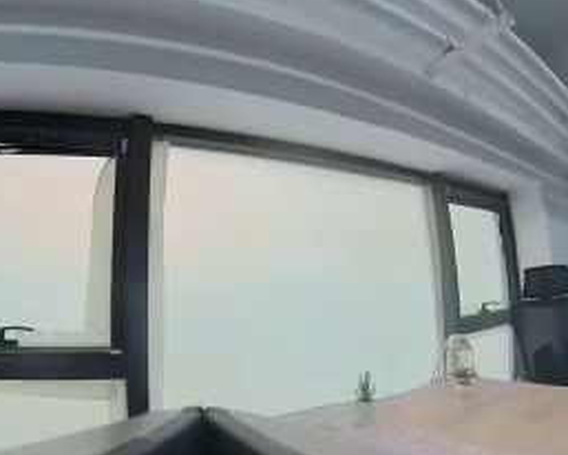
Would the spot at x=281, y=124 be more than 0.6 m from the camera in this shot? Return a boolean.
true
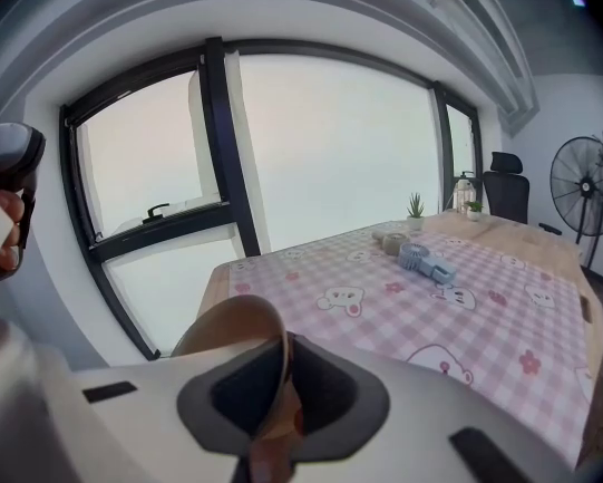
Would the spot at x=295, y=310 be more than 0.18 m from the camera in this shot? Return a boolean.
true
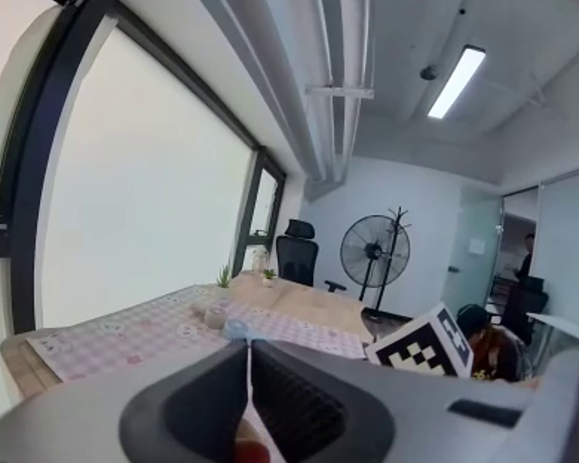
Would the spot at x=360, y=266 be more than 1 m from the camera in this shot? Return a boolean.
true
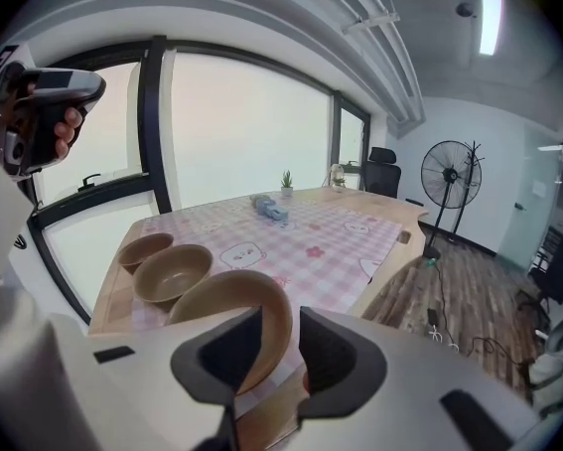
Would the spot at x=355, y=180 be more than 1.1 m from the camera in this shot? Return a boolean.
true
